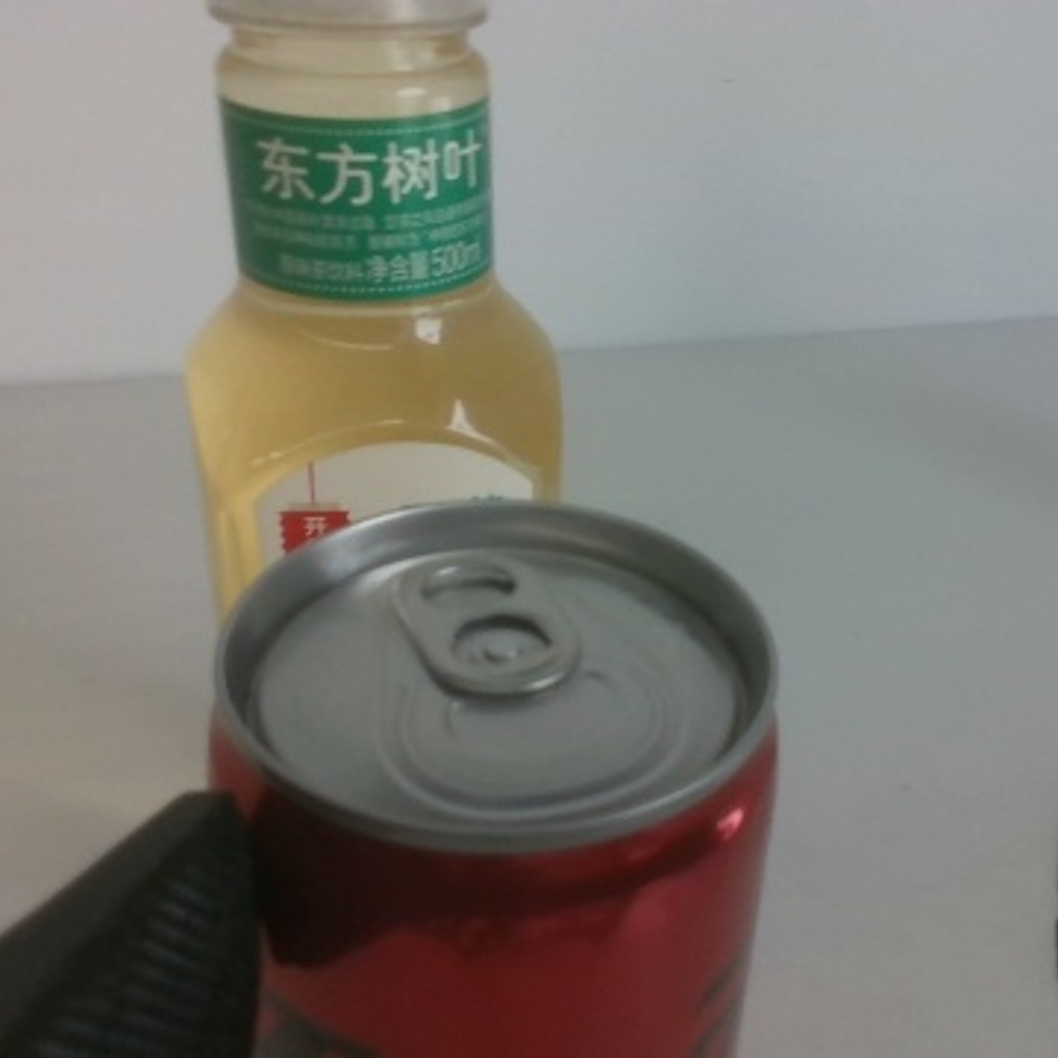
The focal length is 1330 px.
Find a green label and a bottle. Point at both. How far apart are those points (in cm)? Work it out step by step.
Green label: pixel (360, 192), depth ≈ 19.0 cm
Bottle: pixel (371, 365), depth ≈ 19.9 cm
Gap in the image plane ≈ 2.3 cm
Depth gap = 19.9 - 19.0 = 0.9 cm
Total distance = √(gap in the image plane² + depth gap²) = √(2.3² + 0.9²) = 2.5 cm
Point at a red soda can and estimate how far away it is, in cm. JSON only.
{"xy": [495, 747], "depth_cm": 12.0}
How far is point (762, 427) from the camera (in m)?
0.496
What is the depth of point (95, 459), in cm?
45.4
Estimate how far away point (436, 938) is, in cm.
11.2
